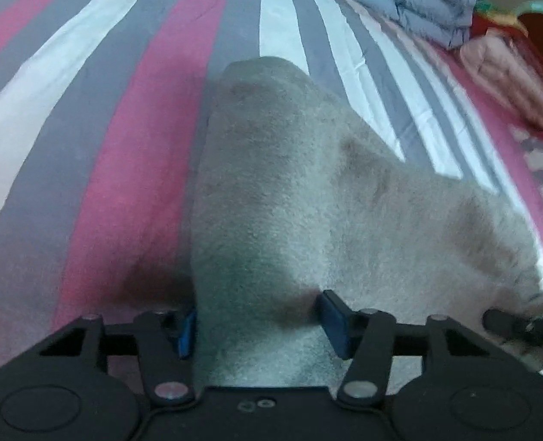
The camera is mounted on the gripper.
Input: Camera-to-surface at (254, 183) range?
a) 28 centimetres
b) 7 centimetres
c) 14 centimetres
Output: c)
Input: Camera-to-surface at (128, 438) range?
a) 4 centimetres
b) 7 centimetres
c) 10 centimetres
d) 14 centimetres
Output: a)
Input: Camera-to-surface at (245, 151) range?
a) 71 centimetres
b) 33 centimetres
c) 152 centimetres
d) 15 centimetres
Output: d)
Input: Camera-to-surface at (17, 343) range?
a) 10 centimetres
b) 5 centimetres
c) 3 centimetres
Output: a)
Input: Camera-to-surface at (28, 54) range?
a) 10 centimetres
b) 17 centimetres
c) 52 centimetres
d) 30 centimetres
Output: b)
